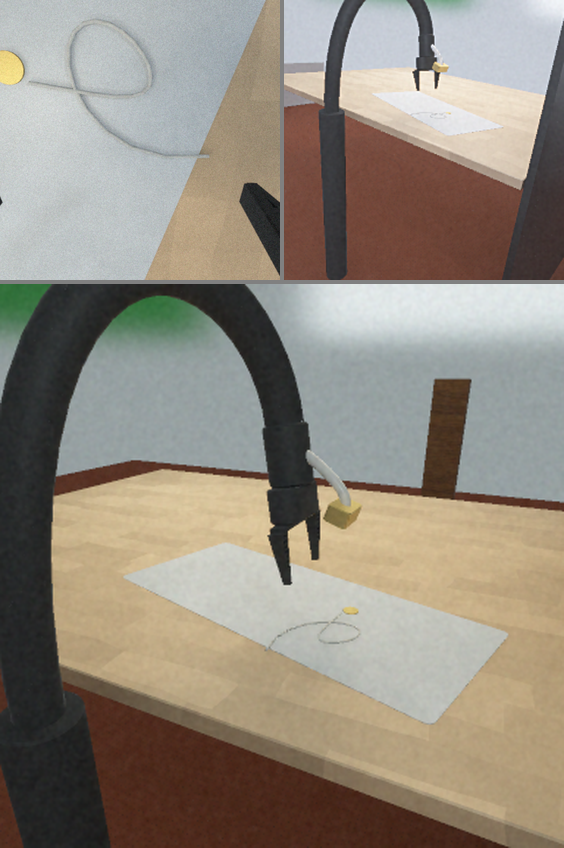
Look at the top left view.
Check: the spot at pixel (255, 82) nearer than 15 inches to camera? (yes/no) yes
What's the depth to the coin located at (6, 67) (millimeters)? 165
